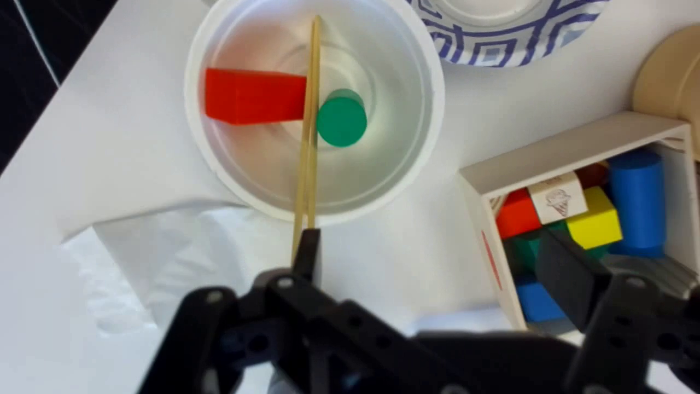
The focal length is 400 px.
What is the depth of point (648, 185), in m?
0.264
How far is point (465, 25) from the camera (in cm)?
27.4
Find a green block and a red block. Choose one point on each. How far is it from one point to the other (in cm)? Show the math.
Green block: at (342, 121), depth ≈ 25.4 cm
Red block: at (255, 97), depth ≈ 23.6 cm
Difference in the image plane ≈ 5.2 cm
Depth difference = 25.4 - 23.6 = 1.8 cm
Distance = √(difference in the image plane² + depth difference²) = √(5.2² + 1.8²) = 5.5 cm
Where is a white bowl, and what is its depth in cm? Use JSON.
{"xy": [435, 103], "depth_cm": 24.2}
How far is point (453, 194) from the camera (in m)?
0.318
